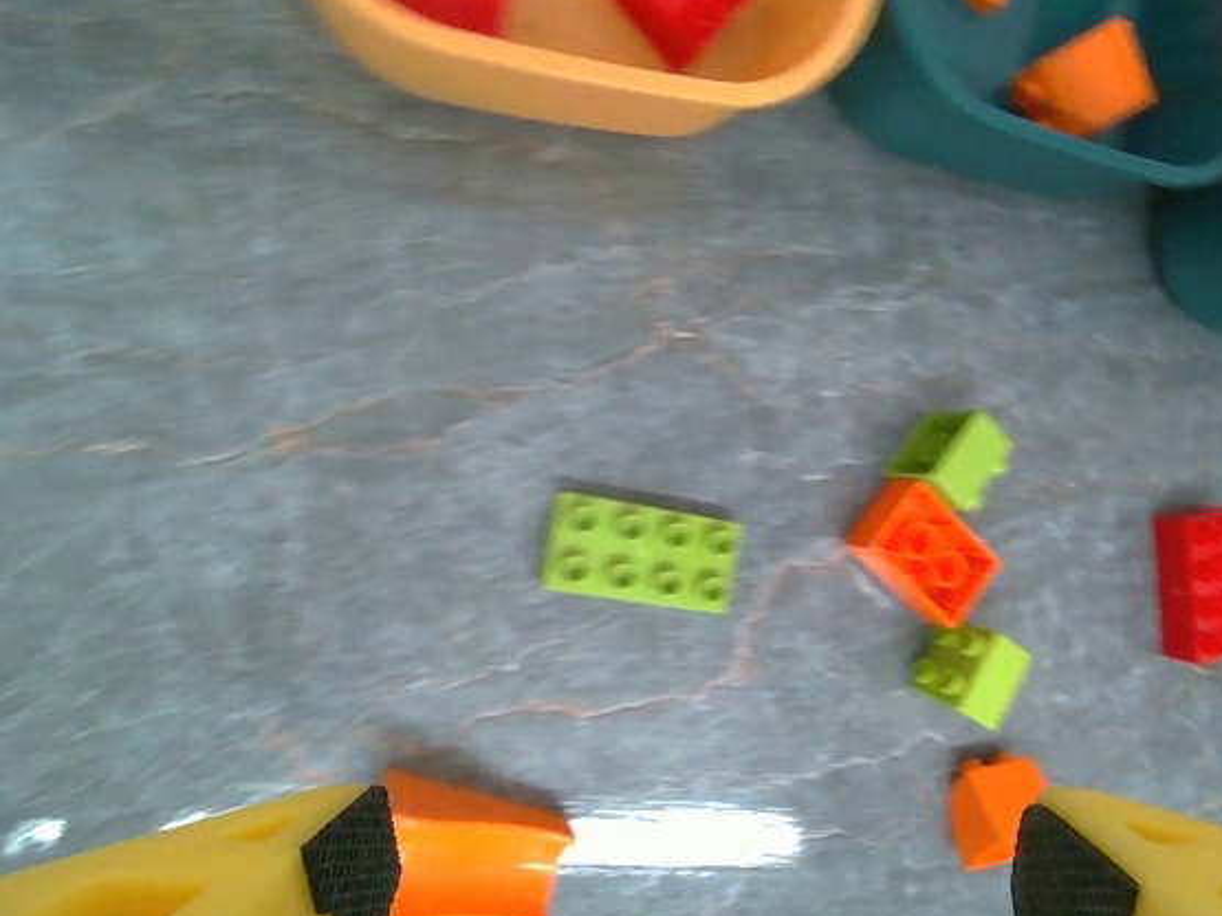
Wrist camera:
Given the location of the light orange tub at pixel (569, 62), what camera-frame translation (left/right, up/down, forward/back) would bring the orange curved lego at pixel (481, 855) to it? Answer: Right by 1.3 inches; up by 8.5 inches; back by 1.8 inches.
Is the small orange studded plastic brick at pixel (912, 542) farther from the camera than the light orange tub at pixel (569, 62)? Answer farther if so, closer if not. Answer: Farther.
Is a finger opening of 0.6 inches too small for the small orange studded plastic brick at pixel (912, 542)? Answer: Yes.
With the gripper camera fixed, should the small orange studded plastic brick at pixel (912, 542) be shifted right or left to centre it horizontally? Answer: Left.
